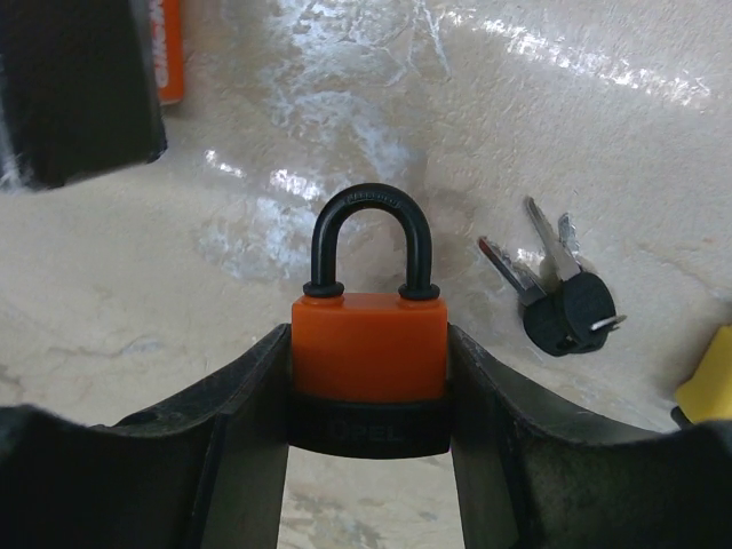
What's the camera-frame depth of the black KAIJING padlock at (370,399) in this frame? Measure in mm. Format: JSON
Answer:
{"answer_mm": 117}
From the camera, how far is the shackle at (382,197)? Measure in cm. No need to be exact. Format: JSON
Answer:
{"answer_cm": 12}
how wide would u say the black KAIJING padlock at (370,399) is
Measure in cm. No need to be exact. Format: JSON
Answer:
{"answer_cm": 4}
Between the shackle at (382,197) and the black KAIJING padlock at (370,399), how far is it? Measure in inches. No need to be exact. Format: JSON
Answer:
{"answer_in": 2}
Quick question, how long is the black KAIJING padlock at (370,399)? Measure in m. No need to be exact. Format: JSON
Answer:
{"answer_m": 0.07}
